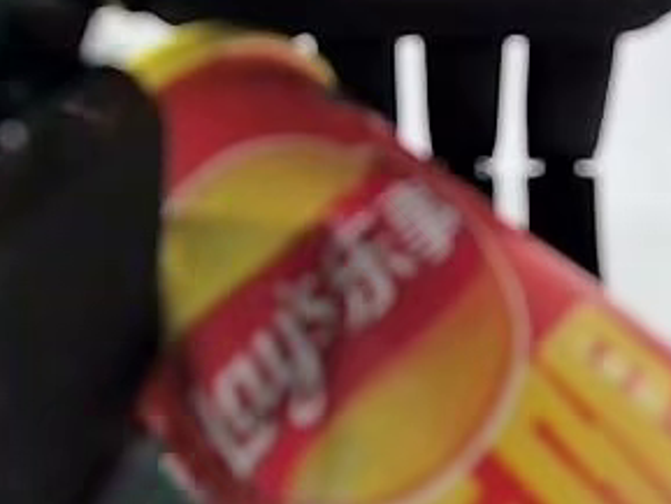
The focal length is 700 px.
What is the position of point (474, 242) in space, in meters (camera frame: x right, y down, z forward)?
(0.014, -0.001, 0.068)

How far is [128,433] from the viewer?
2.92 inches

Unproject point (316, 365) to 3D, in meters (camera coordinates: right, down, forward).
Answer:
(-0.001, 0.011, 0.070)

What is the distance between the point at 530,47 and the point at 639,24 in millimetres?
30

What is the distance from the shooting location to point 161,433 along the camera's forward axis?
7.4 cm

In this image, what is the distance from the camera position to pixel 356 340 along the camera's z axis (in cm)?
6.9

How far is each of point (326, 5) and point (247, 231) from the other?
0.078ft

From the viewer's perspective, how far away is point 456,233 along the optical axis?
0.069m

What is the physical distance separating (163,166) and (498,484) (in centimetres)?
4.1

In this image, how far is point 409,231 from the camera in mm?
70

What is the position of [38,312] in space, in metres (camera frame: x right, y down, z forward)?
(-0.022, 0.004, 0.059)

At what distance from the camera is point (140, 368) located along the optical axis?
7.2 cm

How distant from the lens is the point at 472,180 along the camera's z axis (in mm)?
112

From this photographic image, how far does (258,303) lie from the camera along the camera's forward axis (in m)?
0.071

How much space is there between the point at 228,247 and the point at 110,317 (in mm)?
13

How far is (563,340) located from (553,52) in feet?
0.156

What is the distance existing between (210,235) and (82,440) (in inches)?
0.83

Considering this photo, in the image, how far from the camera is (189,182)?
0.075m
